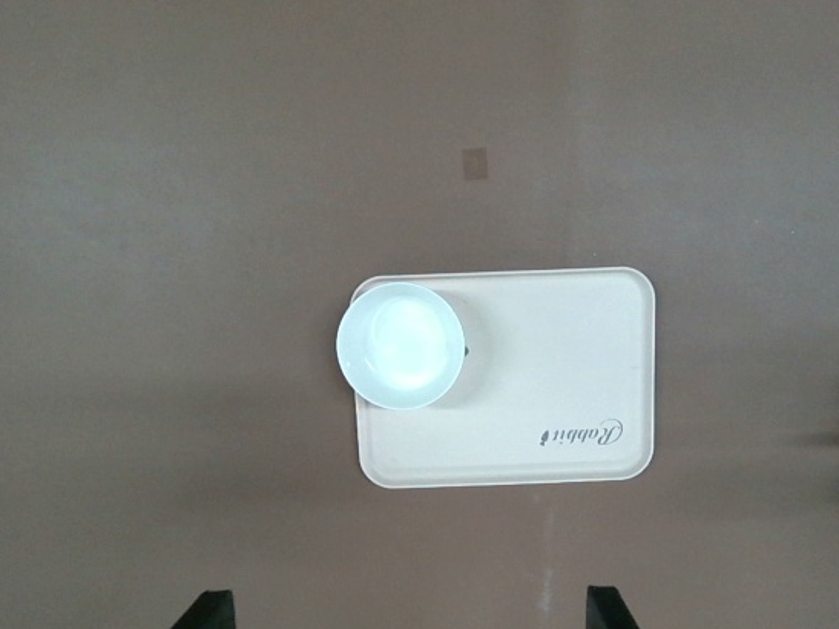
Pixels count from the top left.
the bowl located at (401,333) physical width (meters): 0.118
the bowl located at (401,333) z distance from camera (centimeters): 58.5
